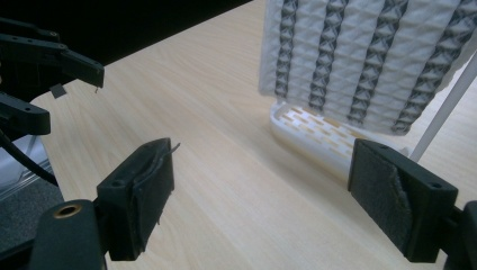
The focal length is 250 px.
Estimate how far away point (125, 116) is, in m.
0.372
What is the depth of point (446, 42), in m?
0.141
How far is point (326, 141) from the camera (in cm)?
28.0
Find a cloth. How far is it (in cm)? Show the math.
Location: (361, 57)
Edges: (259, 68), (450, 68)
Size in the image = 450 − 259 = 191 px
Actual size ≈ 14.1 cm
Distance from the camera = focal length × actual size / size in the image = 250 × 14.1 / 191 = 18.5 cm
